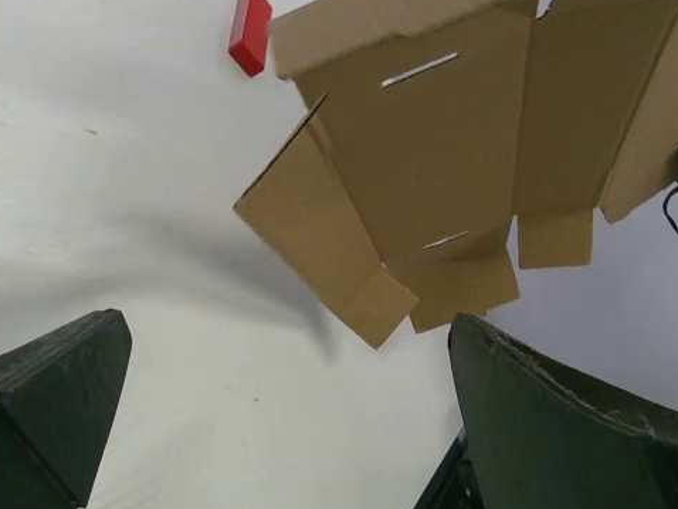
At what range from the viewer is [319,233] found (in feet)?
0.922

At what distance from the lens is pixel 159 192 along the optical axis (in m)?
0.298

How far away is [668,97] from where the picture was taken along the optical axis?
266mm

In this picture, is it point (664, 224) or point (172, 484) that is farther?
point (664, 224)

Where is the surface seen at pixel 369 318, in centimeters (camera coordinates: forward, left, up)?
(35.6, -1.9, -4.1)

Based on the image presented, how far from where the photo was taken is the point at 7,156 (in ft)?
0.726

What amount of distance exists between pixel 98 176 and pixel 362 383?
26.3cm

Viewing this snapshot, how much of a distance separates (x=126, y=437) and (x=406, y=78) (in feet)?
0.618

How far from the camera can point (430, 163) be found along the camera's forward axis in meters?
0.279

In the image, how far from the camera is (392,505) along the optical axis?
0.422m

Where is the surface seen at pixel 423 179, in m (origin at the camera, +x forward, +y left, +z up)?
(0.290, -0.043, 0.039)

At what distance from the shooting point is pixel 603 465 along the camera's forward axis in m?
0.073

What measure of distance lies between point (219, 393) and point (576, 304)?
2.029ft

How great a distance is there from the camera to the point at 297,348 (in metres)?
0.370

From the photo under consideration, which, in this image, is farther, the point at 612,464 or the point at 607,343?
the point at 607,343

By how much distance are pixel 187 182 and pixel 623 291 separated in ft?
2.084

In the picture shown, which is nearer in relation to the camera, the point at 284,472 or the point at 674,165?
the point at 284,472

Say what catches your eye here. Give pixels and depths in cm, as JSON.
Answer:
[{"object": "small red rectangular block", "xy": [251, 29], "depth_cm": 42.5}, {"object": "sheet", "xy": [454, 126], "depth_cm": 25.5}]
